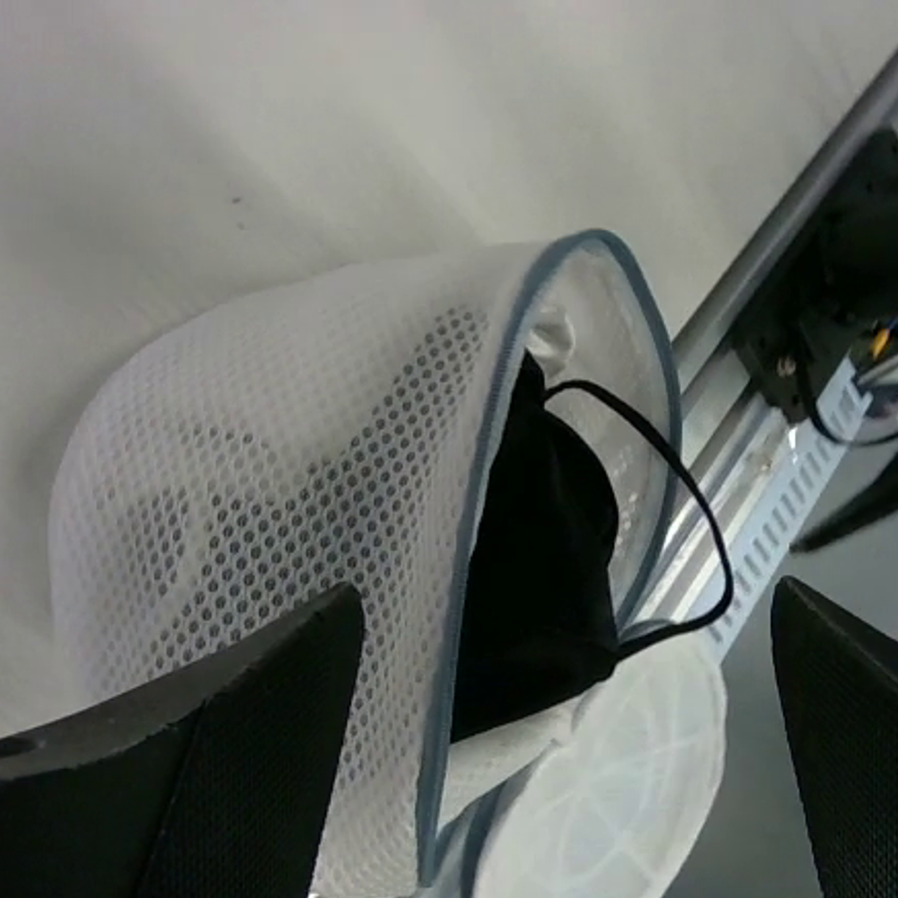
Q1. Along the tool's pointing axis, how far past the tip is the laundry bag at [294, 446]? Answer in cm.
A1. Around 5.2 cm.

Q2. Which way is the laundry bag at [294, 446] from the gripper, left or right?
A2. Left.

